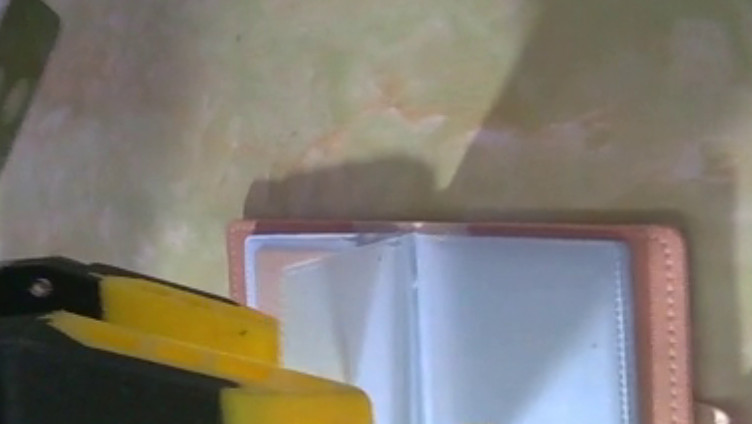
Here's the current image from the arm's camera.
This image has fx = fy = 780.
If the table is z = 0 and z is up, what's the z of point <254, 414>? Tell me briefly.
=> It's 9.9 centimetres up.
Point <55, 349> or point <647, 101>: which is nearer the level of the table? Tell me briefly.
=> Point <647, 101> is lower.
